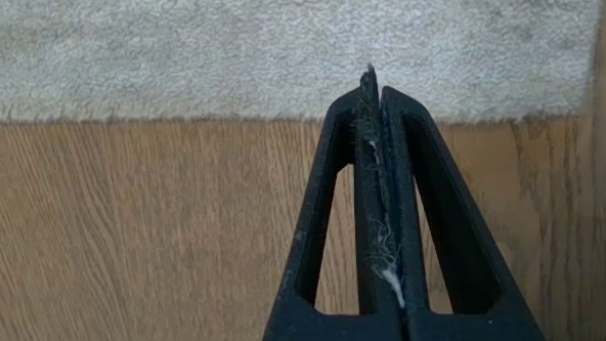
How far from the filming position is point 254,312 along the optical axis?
0.57m

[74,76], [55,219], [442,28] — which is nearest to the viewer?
[442,28]

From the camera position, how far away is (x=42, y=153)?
1.700 feet

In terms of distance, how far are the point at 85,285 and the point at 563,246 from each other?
15.80 inches

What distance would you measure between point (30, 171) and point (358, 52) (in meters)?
0.28

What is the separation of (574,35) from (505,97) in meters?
0.06

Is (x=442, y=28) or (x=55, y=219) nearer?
(x=442, y=28)

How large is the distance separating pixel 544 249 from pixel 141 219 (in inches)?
12.85

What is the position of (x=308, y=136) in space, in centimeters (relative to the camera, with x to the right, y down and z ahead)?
(0.5, -2.5, 49.7)

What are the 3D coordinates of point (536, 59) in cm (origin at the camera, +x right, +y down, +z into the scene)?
(15.9, -7.5, 44.0)

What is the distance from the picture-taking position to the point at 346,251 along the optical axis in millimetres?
534

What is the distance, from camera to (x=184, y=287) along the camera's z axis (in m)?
0.57

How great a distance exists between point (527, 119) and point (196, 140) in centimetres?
24.7

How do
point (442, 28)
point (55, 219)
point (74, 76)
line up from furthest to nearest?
point (55, 219), point (74, 76), point (442, 28)

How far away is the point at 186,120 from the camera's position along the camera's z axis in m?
0.49

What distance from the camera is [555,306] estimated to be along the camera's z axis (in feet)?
1.82

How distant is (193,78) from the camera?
0.47m

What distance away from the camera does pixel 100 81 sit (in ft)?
1.56

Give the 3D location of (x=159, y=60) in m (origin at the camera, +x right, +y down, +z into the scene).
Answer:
(-0.101, -0.077, 0.466)

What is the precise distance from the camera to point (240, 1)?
1.457ft

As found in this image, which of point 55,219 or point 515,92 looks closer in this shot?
point 515,92

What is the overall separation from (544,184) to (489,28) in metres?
0.14
